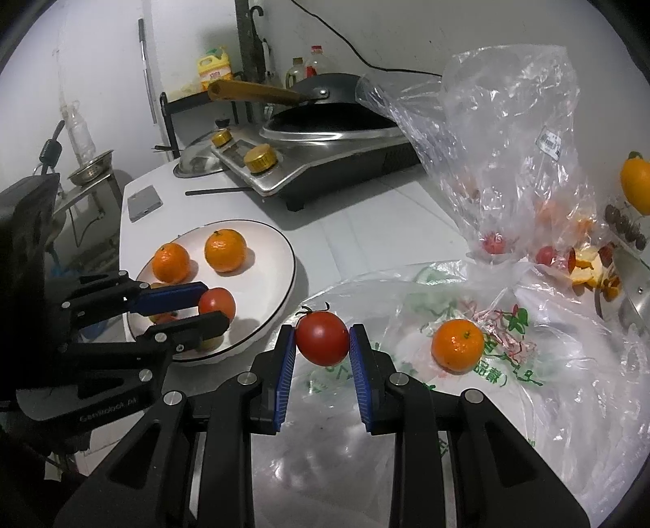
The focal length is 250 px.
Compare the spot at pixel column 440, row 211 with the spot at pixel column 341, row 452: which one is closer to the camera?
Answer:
spot at pixel column 341, row 452
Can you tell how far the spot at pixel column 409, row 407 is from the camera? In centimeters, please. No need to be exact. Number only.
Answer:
6
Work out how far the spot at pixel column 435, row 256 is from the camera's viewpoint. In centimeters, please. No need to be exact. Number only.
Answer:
26
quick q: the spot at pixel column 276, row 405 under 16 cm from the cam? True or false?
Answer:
True
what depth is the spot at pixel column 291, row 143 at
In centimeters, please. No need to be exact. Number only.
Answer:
33
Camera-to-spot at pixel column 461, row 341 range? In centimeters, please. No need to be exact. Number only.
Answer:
15
